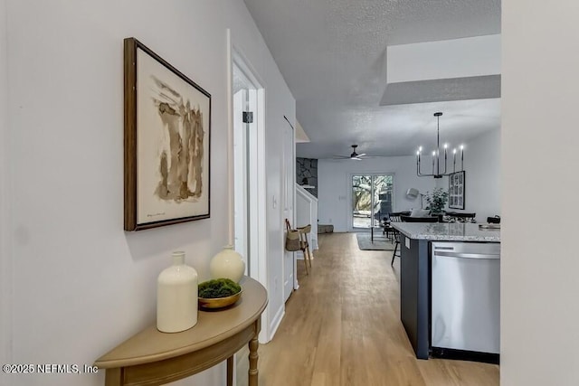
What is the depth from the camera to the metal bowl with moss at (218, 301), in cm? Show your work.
Opposite edges: (198, 303), (240, 297)
Actual span across the line of sight ≈ 15.8 cm
Apparent span = √((240 - 198)² + (303 - 297)²) = 42 px
Focal length ≈ 300 px
Distance = focal length · actual span / apparent span = 300 · 15.8 / 42 = 112.9 cm
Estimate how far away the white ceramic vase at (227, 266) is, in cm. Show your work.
Opposite edges: (229, 245), (229, 279)
Actual span across the line of sight ≈ 15.3 cm
Apparent span = 279 - 245 = 34 px
Distance = focal length · actual span / apparent span = 300 · 15.3 / 34 = 135.0 cm
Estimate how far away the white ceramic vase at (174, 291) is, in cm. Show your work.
Opposite edges: (177, 251), (177, 332)
Actual span across the line of sight ≈ 25.7 cm
Apparent span = 332 - 251 = 81 px
Distance = focal length · actual span / apparent span = 300 · 25.7 / 81 = 95.2 cm
